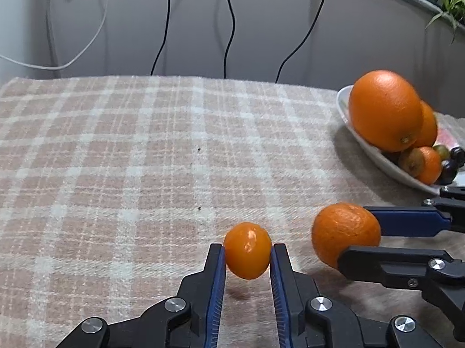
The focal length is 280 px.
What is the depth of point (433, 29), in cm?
45.9
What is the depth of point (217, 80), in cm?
30.4
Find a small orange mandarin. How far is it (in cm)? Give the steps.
Location: (247, 242)
Opposite edges: (241, 277), (251, 222)
Apparent size = sqrt((251 - 241)^2 + (277 - 222)^2) = 56 px
Physical size: about 2.6 cm
Distance from the camera = focal length * physical size / apparent size = 280 * 2.6 / 56 = 13.0 cm
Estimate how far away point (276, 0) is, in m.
0.40
